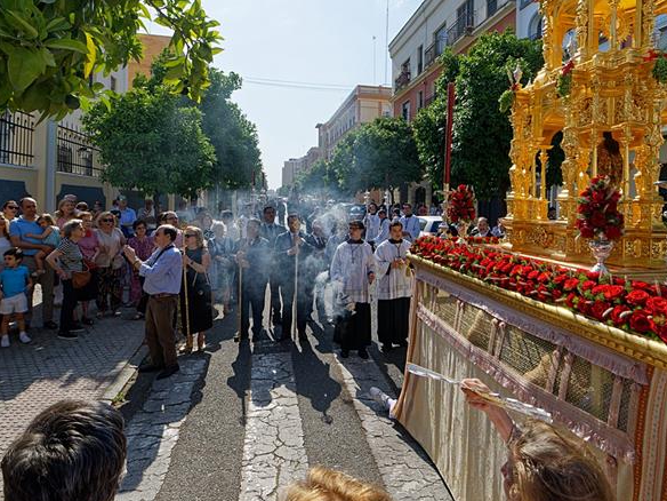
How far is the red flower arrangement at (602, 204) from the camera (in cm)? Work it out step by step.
Opposite edges: (600, 176), (599, 240)
True span ≈ 37.4 cm
Span in pixels = √((600 - 599)² + (240 - 176)²) = 64 px
Focal length ≈ 520 px
Distance = focal length · true span / span in pixels = 520 · 37.4 / 64 = 303.9 cm
